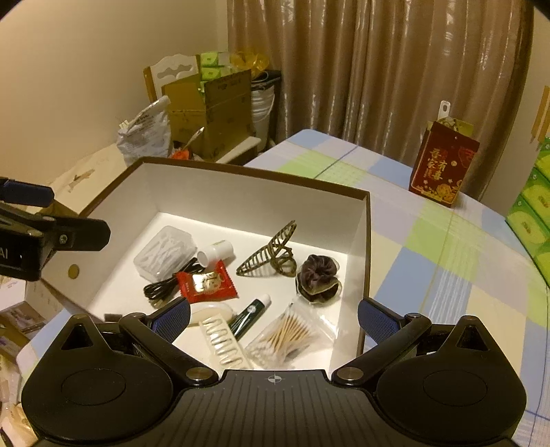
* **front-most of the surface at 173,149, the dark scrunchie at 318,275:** dark scrunchie at 318,275
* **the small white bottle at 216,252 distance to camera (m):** 0.346
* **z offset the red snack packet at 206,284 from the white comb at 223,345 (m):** 0.070
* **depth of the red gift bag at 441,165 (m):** 0.423
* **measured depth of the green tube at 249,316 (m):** 0.303
